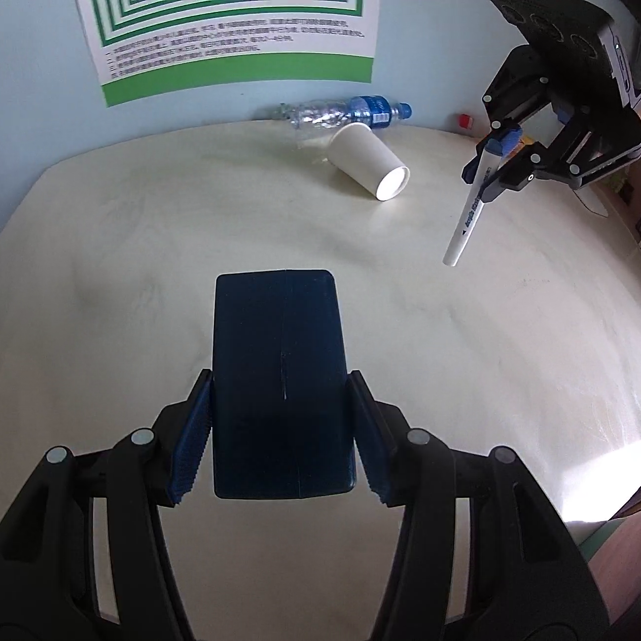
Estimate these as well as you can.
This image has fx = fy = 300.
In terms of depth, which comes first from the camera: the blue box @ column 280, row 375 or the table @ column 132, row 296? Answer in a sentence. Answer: Of the table @ column 132, row 296 and the blue box @ column 280, row 375, the one nearer the lens is the blue box.
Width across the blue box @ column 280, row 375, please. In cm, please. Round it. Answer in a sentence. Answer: Edge to edge, the blue box @ column 280, row 375 spans 5 cm.
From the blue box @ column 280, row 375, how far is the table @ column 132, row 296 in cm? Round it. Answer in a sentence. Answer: In the real scene, the blue box @ column 280, row 375 and the table @ column 132, row 296 are separated by 22 cm, point to point.
